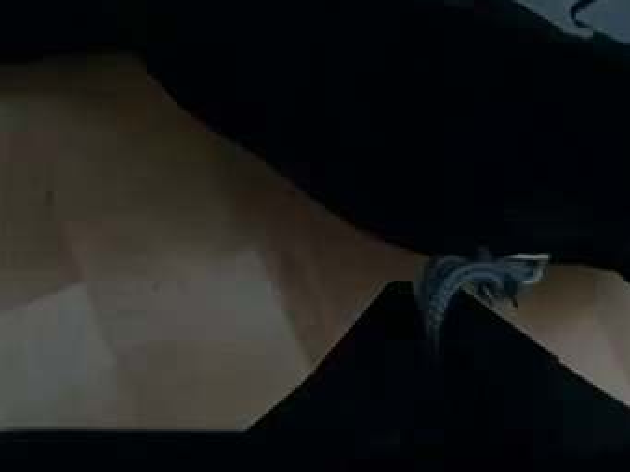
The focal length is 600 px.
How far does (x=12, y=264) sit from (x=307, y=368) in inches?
3.16

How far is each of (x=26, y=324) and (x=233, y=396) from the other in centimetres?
5.4

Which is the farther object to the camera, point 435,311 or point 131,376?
point 131,376

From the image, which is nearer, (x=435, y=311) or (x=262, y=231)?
(x=435, y=311)

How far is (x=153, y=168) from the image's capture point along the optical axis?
0.560 feet

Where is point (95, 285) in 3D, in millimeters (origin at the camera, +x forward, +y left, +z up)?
(161, 56, -12)

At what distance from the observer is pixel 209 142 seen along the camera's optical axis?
0.176 m

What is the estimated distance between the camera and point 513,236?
122mm

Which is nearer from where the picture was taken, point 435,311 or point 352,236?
point 435,311

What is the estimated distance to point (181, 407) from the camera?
158 mm

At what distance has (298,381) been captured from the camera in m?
0.165

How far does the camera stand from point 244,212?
0.173m

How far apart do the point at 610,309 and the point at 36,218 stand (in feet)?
0.561

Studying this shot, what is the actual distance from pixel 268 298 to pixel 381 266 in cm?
3.4

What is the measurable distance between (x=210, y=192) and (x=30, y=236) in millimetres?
47

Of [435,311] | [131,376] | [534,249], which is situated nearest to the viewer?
[435,311]

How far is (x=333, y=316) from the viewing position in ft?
0.561

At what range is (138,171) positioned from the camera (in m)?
0.170

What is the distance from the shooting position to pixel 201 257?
167mm

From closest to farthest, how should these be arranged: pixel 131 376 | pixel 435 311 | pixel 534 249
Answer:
pixel 435 311, pixel 534 249, pixel 131 376

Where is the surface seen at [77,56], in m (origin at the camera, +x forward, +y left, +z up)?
(0.174, 0.067, 0.051)

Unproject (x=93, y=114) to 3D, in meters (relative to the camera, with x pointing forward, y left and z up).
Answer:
(0.171, 0.061, 0.034)

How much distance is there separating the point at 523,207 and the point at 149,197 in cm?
10.0
